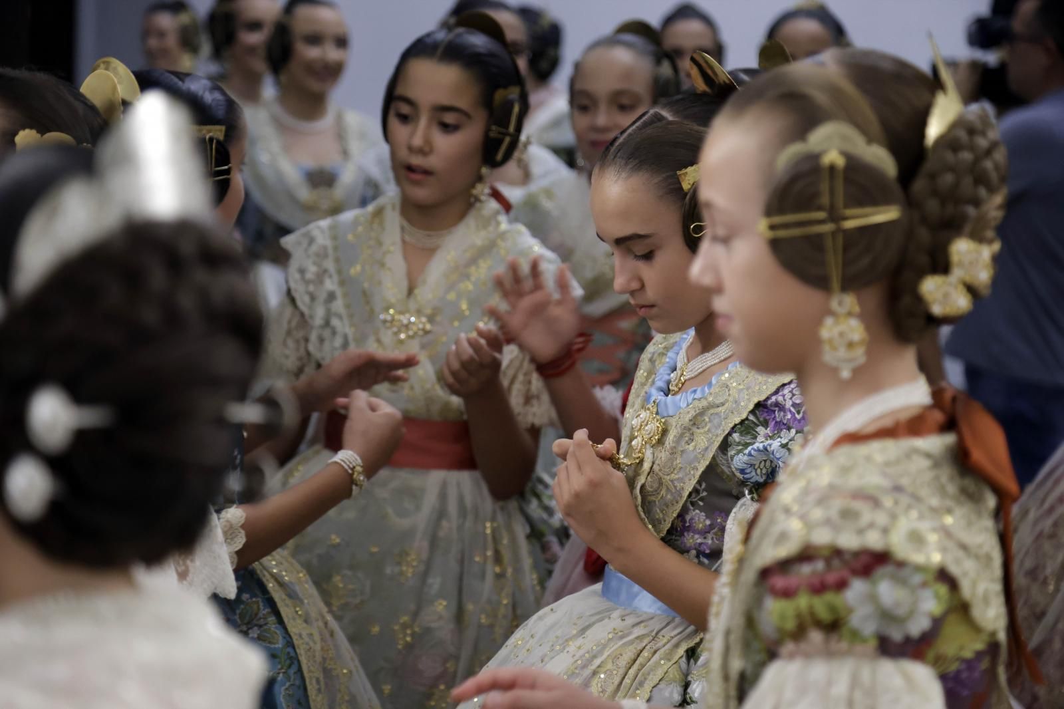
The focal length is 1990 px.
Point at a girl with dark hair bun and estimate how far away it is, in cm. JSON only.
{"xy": [461, 381], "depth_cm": 201.0}
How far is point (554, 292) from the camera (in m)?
2.04
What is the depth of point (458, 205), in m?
2.22
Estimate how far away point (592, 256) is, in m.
2.75
